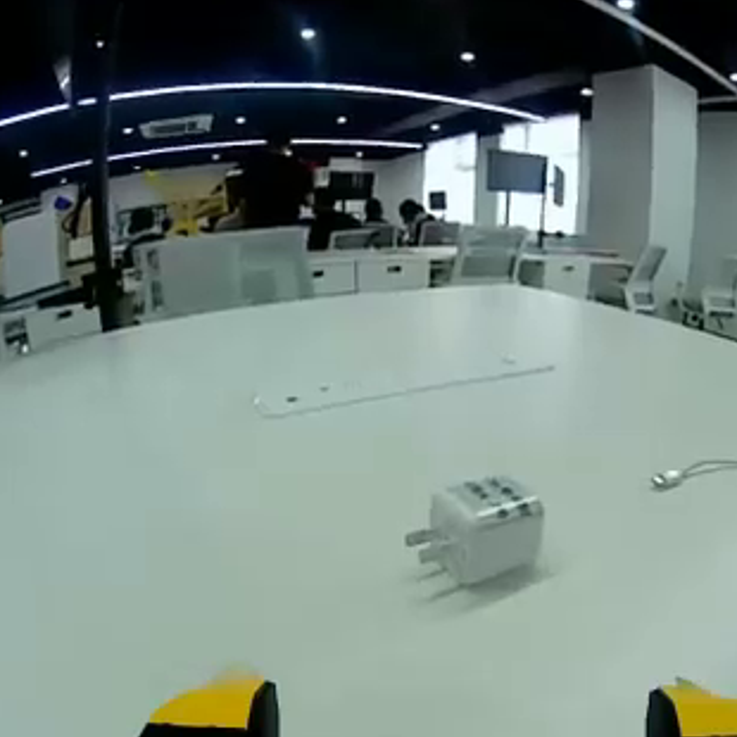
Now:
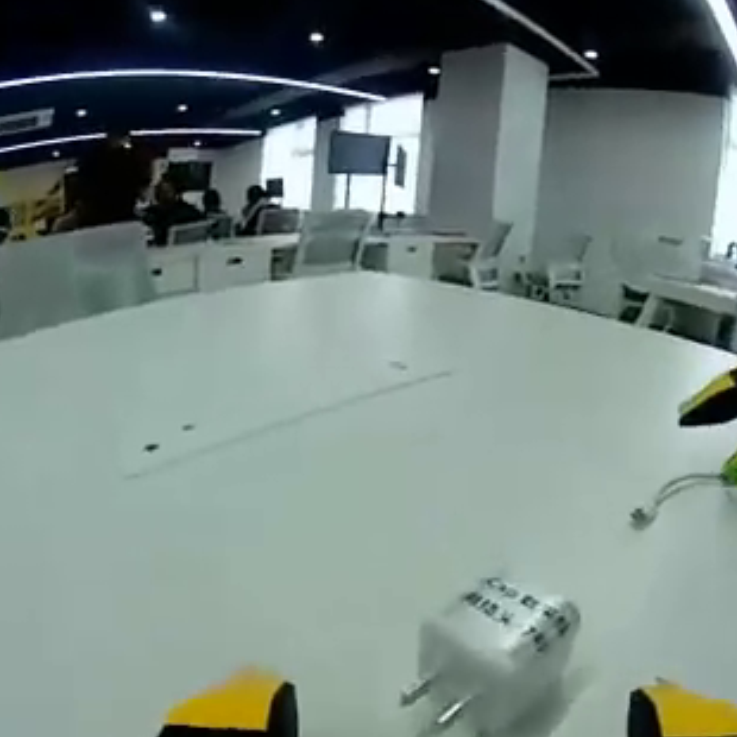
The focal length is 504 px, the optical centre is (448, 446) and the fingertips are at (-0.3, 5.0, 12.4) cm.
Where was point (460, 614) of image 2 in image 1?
[460, 493]
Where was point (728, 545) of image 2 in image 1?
out of view
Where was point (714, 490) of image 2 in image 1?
out of view
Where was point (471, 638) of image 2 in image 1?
[460, 507]
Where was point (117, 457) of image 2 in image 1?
[256, 406]
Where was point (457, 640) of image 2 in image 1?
[450, 507]
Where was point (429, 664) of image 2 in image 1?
[432, 526]
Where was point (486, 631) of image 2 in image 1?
[472, 505]
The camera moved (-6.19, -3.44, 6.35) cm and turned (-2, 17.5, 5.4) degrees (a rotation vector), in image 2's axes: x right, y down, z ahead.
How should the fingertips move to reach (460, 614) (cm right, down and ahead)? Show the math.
Match in image 1: (460, 493)
Lens distortion: small
Without the rotation = (460, 493) rotated by (2, -17.5, -5.4) degrees = (306, 483)
Shift in x = 306 − 460 = -154 px
Pixels from centre = 306 − 448 = -142 px
Depth = (focal length × move right − pixels from centre × move ahead) / shift = (504 × (-6.19) − (-142) × 6.35) / (-154) = (-3119.76 − (-901.7)) / (-154) = -2218.06 / (-154) = 14.4 cm
Right of the camera ≈ 0.3 cm
Down from the camera ≈ 5.0 cm
From the fingertips = (right, down, depth) − fingertips = (0.3, 5.0, 14.4) − (-0.3, 5.0, 12.4) = (0.6, 0.0, 2.0) cm
Would closing now pinch that exact spot? no
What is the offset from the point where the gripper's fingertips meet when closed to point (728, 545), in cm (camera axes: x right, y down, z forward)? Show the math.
Match in image 1: out of view, so can't triangulate
Depth ≈ 23.4 cm
Right of the camera ≈ 14.9 cm
Down from the camera ≈ 5.2 cm
From the fingertips = (right, down, depth) − fingertips = (14.9, 5.2, 23.4) − (-0.3, 5.0, 12.4) = (15.2, 0.2, 11.0) cm
Would closing now pinch that exact spot? no
